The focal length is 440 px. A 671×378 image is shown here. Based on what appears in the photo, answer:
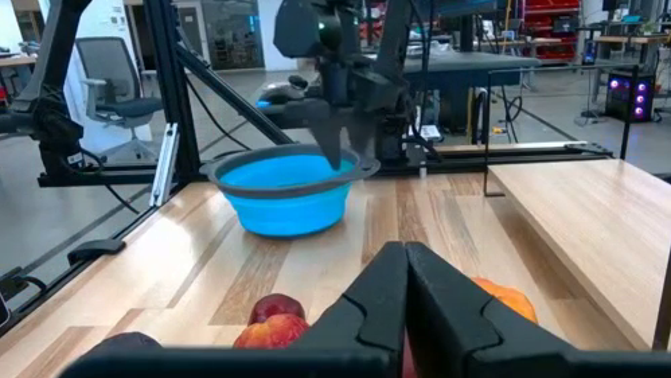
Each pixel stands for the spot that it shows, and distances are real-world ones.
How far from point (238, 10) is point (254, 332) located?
4205mm

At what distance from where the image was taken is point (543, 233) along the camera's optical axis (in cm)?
42.8

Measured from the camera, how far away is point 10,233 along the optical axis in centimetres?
245.5

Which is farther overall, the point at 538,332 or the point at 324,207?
the point at 324,207

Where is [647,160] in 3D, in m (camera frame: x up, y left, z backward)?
(0.192, -2.122, -2.811)

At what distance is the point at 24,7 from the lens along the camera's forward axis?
3872mm

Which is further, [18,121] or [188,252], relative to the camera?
[18,121]

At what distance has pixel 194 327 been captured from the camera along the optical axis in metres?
0.396

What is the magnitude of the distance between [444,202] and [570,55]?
4.268 metres

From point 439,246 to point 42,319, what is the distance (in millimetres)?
406

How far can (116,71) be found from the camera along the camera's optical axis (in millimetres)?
3290

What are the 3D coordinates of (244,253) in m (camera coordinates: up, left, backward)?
(-0.076, 0.106, -0.523)

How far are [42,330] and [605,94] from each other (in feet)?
14.585

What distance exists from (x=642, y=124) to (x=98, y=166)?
13.955ft

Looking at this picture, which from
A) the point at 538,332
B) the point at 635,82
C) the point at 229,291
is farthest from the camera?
the point at 635,82

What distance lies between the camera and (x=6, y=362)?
0.372 meters

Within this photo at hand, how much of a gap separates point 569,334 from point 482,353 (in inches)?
13.78

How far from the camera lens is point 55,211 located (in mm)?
2714

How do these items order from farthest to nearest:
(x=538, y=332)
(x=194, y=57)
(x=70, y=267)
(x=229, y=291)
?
1. (x=194, y=57)
2. (x=70, y=267)
3. (x=229, y=291)
4. (x=538, y=332)

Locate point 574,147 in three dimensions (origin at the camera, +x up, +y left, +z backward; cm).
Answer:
(7.7, -44.3, -77.6)

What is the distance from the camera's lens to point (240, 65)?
4207 millimetres

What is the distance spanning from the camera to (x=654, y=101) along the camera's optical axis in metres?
3.805

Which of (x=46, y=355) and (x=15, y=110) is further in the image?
(x=15, y=110)
